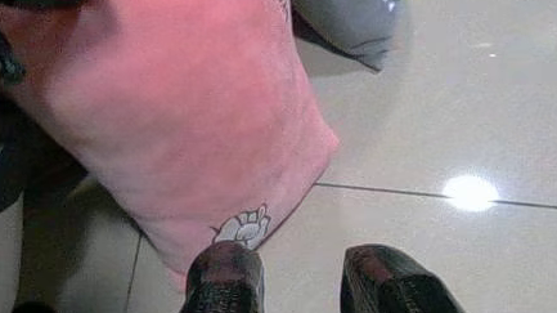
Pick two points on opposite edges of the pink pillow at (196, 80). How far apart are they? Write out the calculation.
True size ≈ 23.0 cm
Edges: (41, 124), (297, 53)
Size in pixels = √((297 − 41)² + (124 − 53)²) = 266 px
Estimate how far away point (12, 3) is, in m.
0.285
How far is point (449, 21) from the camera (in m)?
0.702
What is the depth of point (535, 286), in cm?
58.2
